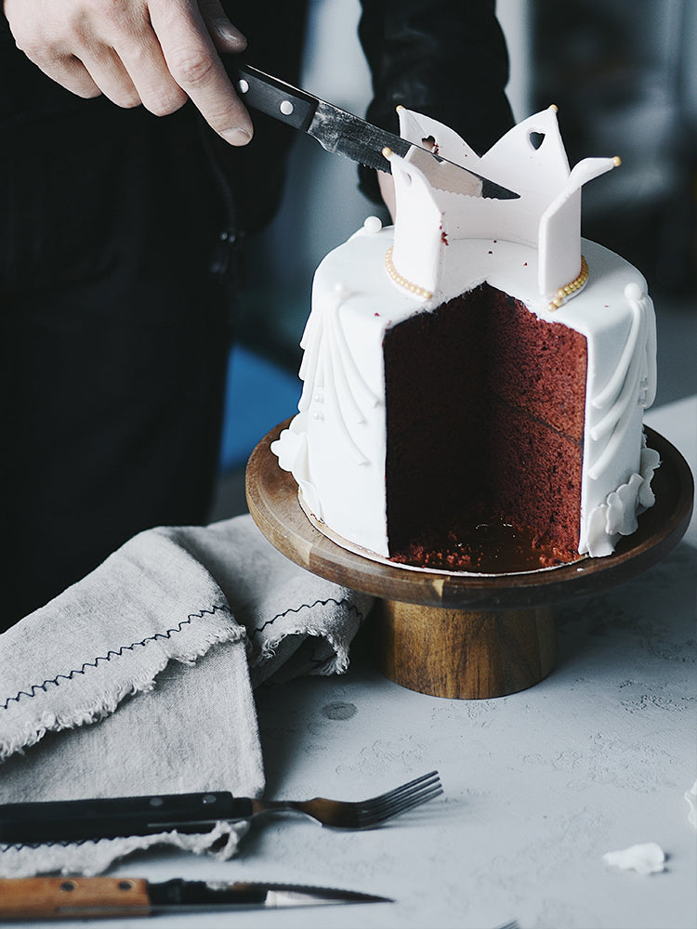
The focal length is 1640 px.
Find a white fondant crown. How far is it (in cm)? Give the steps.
Location: (492, 216)
Endpoints: (397, 202), (618, 163)
Size in pixels = sqrt((618 - 397)^2 + (202 - 163)^2) = 224 px
Real size ≈ 10.5 cm
Distance = focal length * real size / size in pixels = 1640 * 10.5 / 224 = 76.9 cm
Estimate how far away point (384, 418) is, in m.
0.746
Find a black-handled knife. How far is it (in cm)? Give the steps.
Location: (354, 134)
Endpoints: (237, 81), (516, 198)
Size in pixels = sqrt((516 - 237)^2 + (198 - 81)^2) = 303 px
Real size ≈ 14.2 cm
Distance = focal length * real size / size in pixels = 1640 * 14.2 / 303 = 76.9 cm
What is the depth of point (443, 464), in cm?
80.6
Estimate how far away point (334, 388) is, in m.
0.753
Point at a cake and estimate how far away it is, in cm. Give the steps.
Location: (477, 368)
Endpoints: (458, 569), (514, 126)
Size in pixels = sqrt((514 - 458)^2 + (569 - 126)^2) = 447 px
Real size ≈ 20.9 cm
Distance = focal length * real size / size in pixels = 1640 * 20.9 / 447 = 76.7 cm
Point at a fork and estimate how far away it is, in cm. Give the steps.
Location: (360, 808)
Endpoints: (252, 814), (441, 791)
Size in pixels = sqrt((441 - 252)^2 + (814 - 791)^2) = 190 px
Real size ≈ 8.2 cm
Distance = focal length * real size / size in pixels = 1640 * 8.2 / 190 = 70.8 cm
